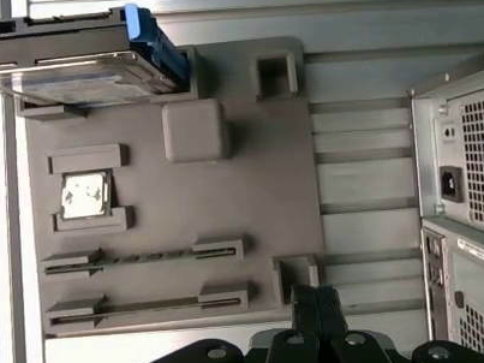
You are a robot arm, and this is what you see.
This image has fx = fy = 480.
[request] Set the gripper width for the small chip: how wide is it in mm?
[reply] 35 millimetres wide.
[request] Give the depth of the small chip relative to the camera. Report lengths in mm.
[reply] 350 millimetres.
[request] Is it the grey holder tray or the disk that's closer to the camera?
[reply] The disk is closer.
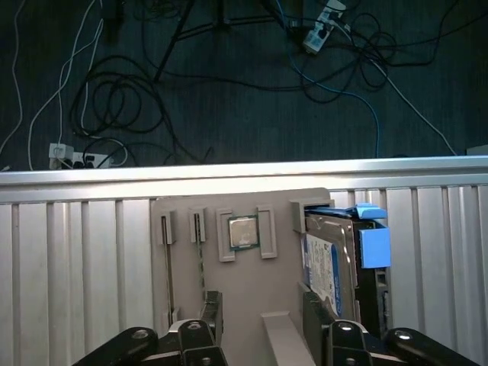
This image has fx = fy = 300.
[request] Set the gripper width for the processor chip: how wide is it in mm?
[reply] 33 millimetres wide.
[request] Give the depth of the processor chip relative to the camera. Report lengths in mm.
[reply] 339 millimetres.
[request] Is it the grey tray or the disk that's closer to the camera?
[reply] The disk is closer.
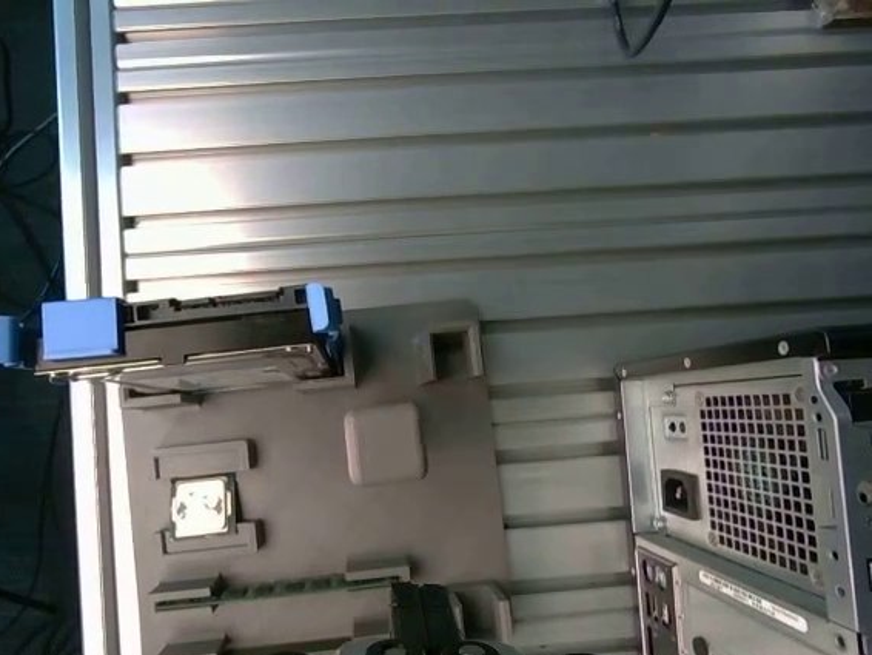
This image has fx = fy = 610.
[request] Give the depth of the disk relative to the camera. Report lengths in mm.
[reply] 215 millimetres.
